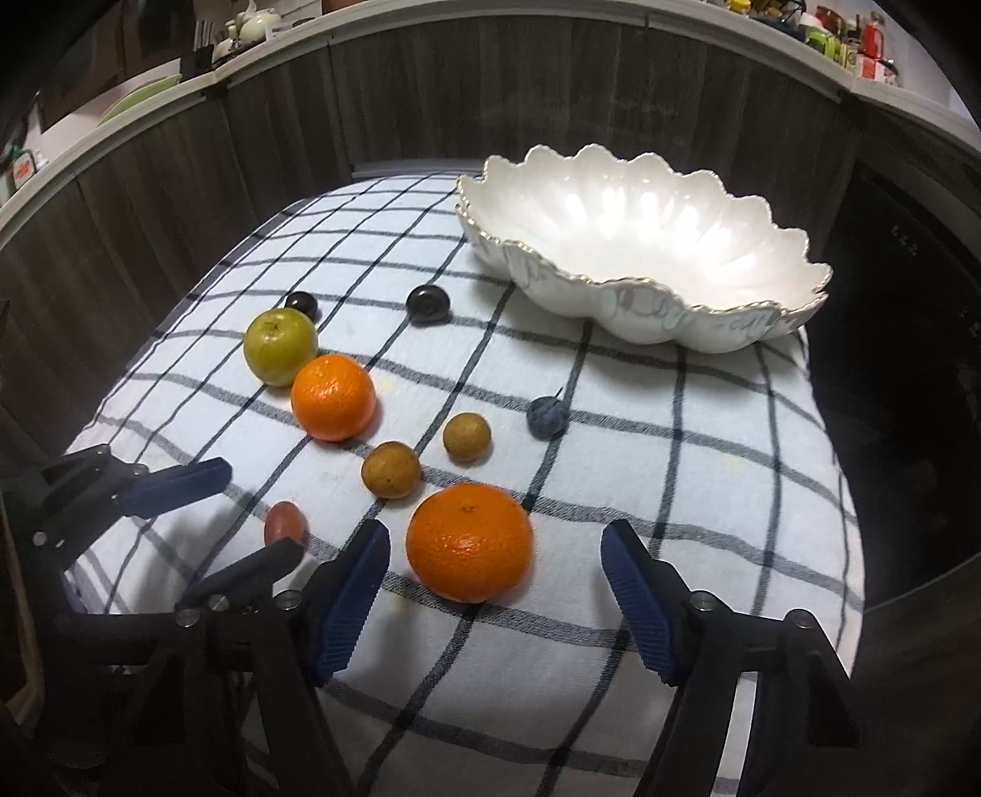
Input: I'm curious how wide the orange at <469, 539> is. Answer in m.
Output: 0.046 m wide.
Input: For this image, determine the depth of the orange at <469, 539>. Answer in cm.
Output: That's 12.0 cm.
